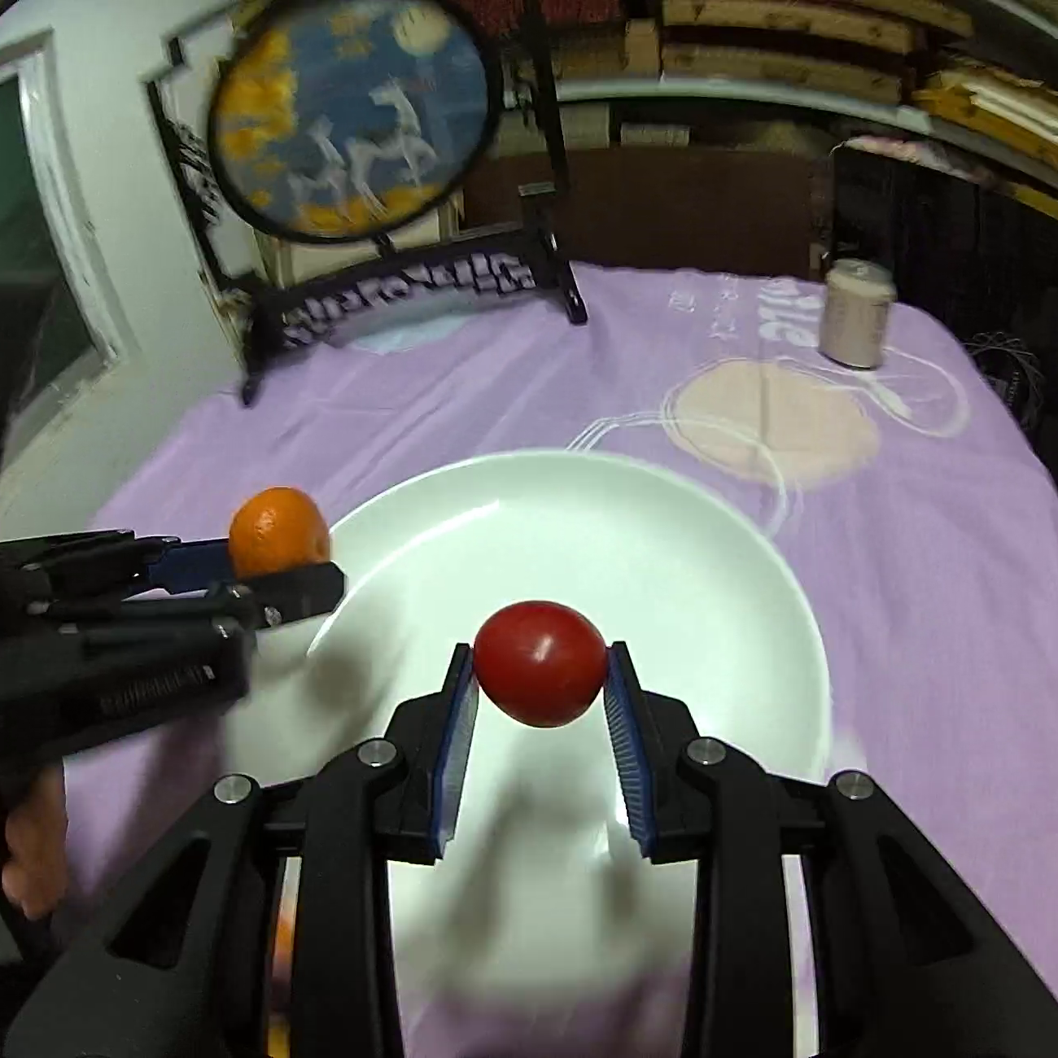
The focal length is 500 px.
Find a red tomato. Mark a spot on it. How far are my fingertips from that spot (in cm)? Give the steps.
Where the fingertips would meet: at (549, 670), depth ~ 12.9 cm
Red tomato: at (539, 655), depth ~ 10.6 cm
Forward = object depth - fingertip depth = 10.6 - 12.9 = -2.3 cm
Right of the fingertips ~ -0.2 cm
Down from the fingertips ~ -1.0 cm
Total distance = sqrt(forward**2 + right**2 + down**2) = sqrt((-2.3)**2 + (-0.2)**2 + (-1.0)**2) = 2.5 cm
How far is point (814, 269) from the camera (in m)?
0.90
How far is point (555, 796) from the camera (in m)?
0.17
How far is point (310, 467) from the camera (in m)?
0.35
